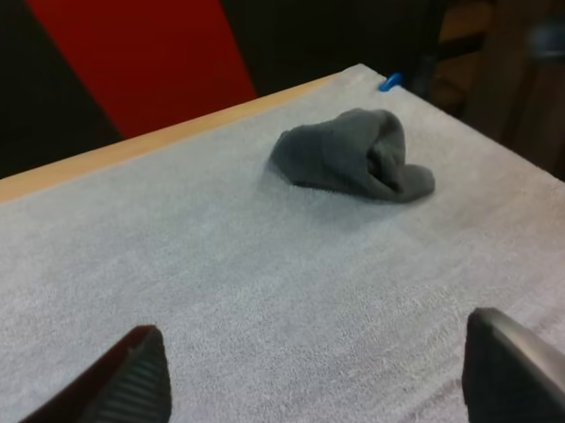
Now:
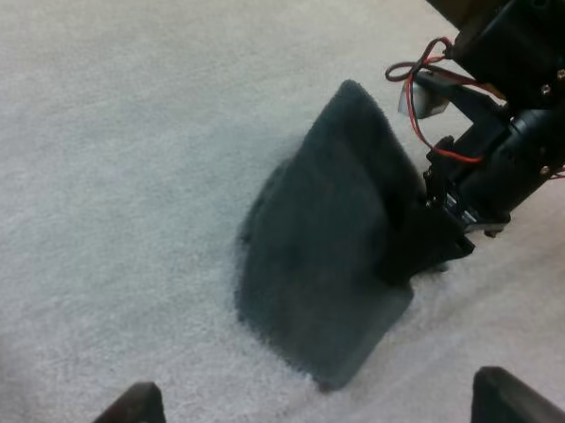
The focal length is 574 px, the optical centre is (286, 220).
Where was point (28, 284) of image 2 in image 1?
out of view
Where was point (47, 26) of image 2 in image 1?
[144, 249]
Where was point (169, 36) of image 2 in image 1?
[246, 238]
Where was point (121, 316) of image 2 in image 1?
out of view
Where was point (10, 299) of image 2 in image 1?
out of view
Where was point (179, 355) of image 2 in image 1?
out of view
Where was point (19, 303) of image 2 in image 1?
out of view
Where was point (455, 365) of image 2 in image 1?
out of view
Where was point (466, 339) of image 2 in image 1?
out of view
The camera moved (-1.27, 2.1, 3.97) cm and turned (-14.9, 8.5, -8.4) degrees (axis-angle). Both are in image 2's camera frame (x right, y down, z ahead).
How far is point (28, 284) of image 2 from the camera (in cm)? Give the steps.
Same point in image 1: out of view, so can't triangulate
Estimated depth ≈ 36.5 cm
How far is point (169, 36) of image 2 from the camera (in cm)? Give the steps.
Same point in image 1: (246, 238)
Lens distortion: small
Without the rotation = (246, 238) rotated by (14.9, -8.5, 8.4) degrees = (165, 72)
Disparity in y = 72 − 36 = 36 px
Pixels from centre = 72 − 220 = -148 px
Depth = (focal length × move down − pixels from centre × move ahead) / disparity = (574 × 2.1 − (-148) × 3.97) / 36 = (1205.4 − (-587.56)) / 36 = 1792.96 / 36 = 49.8 cm
